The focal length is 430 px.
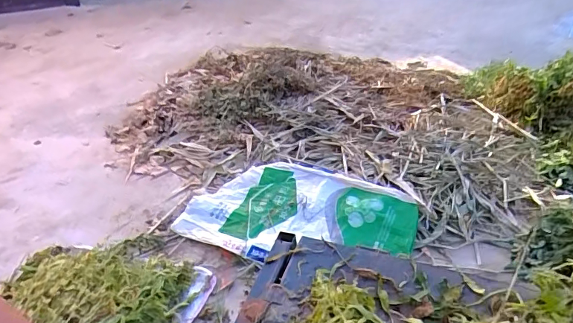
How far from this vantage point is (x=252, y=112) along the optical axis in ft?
7.736

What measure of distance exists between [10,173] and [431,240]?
2017 millimetres

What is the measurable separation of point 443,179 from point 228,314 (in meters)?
1.088

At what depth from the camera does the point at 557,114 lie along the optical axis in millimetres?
2305

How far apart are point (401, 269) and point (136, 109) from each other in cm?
204.5

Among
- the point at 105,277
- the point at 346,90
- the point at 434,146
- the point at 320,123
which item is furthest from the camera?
the point at 346,90

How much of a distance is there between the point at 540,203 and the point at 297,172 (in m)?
1.051

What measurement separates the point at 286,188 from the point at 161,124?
904 millimetres

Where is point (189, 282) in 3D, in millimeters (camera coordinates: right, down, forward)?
(-340, 423, 1502)

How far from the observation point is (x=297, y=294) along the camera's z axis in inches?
33.32

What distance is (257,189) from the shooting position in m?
1.843

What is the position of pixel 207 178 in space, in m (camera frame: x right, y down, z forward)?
(-0.376, 0.079, 2.036)

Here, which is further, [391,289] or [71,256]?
[71,256]

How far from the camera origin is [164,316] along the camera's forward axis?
4.179 ft

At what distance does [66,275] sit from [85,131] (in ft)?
3.955

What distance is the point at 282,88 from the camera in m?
2.540

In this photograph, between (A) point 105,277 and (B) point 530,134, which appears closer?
(A) point 105,277

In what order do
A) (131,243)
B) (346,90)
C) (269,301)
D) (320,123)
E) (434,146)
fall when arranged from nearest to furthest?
(269,301), (131,243), (434,146), (320,123), (346,90)

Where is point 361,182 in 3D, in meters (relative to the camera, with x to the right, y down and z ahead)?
(0.319, 0.090, 1.831)

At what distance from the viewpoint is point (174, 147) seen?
2227mm

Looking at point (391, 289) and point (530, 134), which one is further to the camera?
point (530, 134)

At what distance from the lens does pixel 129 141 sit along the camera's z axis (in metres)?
2.290

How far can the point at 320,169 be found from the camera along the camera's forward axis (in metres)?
1.957
